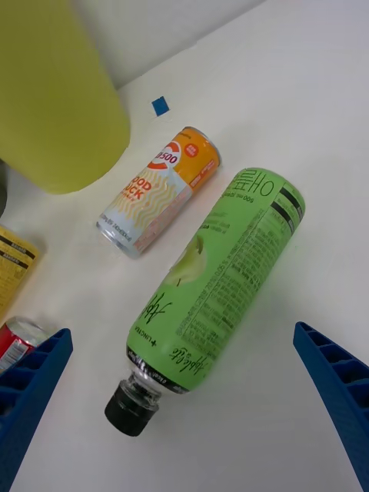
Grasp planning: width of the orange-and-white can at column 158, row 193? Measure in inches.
2.1 in.
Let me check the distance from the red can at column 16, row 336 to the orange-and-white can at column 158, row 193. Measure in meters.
0.172 m.
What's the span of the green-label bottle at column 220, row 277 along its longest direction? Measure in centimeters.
20.2 cm.
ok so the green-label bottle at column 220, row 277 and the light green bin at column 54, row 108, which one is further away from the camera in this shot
The light green bin.
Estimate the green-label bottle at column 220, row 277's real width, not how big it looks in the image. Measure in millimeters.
61 mm.
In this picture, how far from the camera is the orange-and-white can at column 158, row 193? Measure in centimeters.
27.6 cm.
